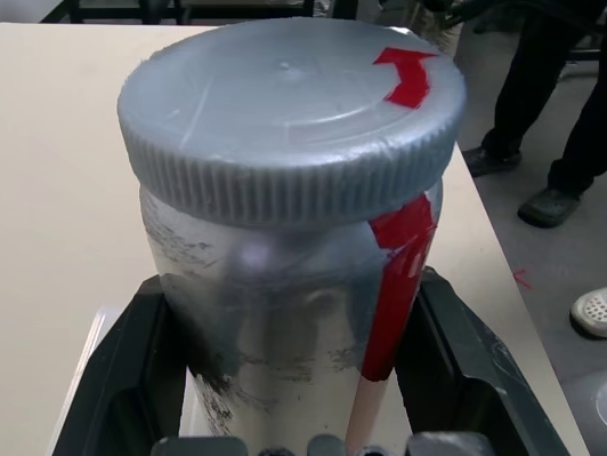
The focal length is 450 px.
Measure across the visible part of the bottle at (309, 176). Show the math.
True span ~ 8.2 cm
Endpoints: (270, 20), (360, 380)
Apparent span = sqrt((360 - 270)**2 + (380 - 20)**2) = 371 px
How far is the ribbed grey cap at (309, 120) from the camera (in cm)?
7.2
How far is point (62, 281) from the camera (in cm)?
30.5
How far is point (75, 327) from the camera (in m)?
0.280
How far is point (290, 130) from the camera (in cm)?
6.7
